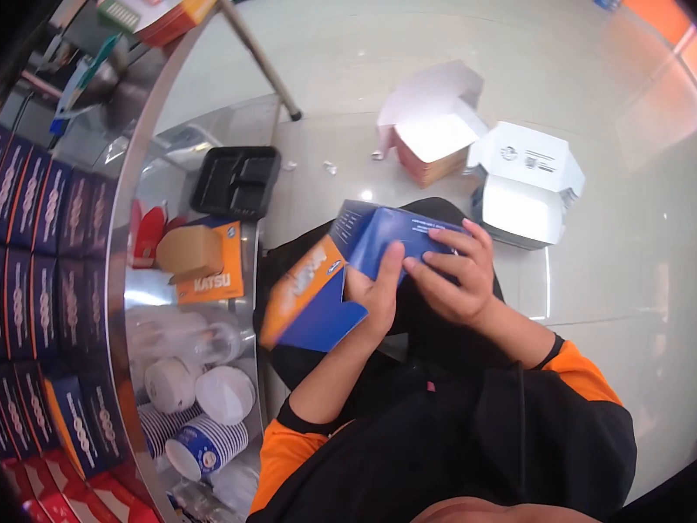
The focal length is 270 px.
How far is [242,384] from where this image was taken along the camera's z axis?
19.87 inches

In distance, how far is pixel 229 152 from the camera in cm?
58.5

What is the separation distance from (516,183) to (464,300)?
42.7 cm

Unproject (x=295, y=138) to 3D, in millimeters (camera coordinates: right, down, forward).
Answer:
(-161, -368, 738)

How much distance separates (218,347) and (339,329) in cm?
46.9

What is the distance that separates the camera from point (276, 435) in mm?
299

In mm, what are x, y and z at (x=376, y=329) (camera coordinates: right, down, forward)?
(26, 64, 247)

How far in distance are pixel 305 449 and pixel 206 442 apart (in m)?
0.312

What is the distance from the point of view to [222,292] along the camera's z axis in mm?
570

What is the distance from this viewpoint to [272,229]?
0.717 m

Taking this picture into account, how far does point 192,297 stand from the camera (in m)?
0.592

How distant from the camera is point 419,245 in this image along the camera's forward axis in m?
0.256

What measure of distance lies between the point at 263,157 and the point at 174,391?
559mm

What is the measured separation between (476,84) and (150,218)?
2.840 feet

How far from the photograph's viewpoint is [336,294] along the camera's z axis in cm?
23.4

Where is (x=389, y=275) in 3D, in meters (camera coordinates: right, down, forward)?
(0.035, 0.012, 0.228)

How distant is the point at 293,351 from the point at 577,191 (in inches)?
28.46

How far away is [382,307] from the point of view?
0.232 m
